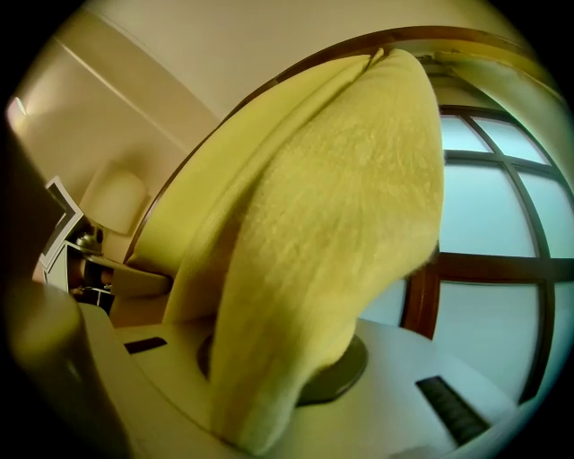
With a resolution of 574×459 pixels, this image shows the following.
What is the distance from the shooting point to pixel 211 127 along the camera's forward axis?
1.217 meters

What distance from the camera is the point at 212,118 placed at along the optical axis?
4.015 feet

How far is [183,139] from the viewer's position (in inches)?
39.18
